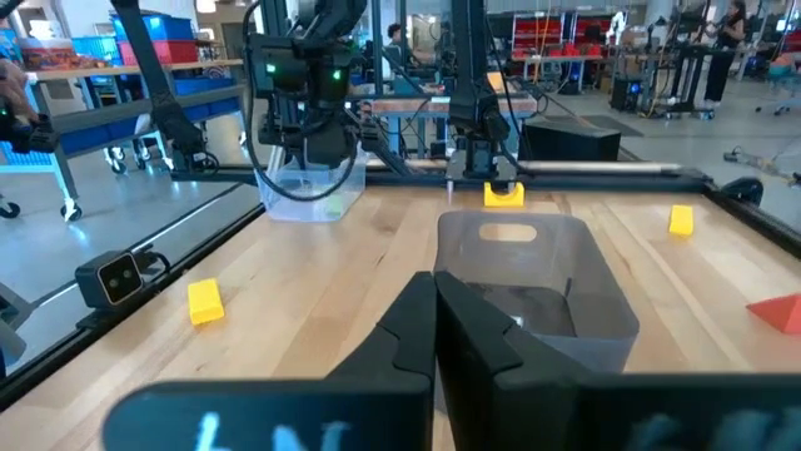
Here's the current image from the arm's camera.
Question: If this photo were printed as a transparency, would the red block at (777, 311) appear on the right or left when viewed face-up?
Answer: right

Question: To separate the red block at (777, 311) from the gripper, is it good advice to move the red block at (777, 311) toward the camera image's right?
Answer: yes

